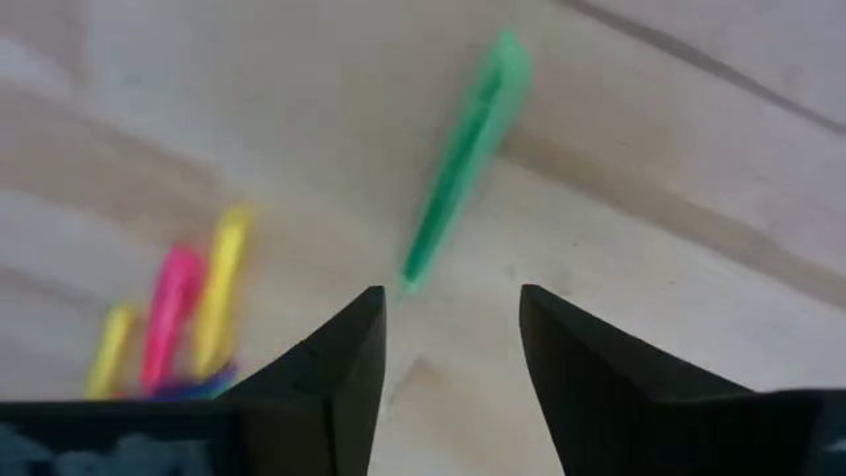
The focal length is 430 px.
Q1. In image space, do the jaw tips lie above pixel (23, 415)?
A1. yes

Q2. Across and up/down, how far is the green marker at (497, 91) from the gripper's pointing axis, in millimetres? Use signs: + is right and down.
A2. (12, -51)

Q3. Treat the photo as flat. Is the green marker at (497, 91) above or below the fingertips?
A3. above

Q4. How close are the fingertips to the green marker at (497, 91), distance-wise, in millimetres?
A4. 64

